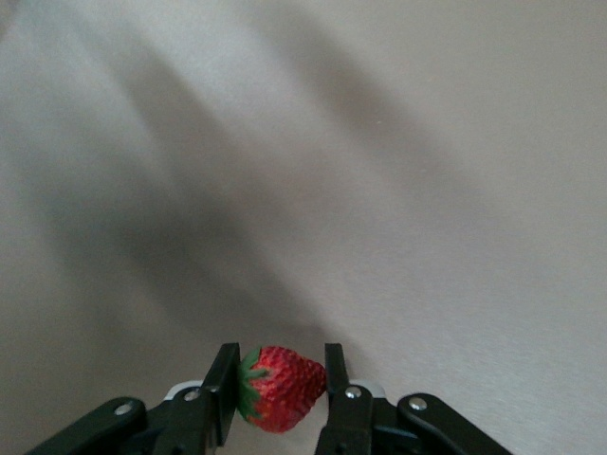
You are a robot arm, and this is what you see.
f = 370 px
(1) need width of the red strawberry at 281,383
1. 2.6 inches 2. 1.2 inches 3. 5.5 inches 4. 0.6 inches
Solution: 2. 1.2 inches
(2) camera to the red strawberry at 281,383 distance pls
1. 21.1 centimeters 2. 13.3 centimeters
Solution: 2. 13.3 centimeters
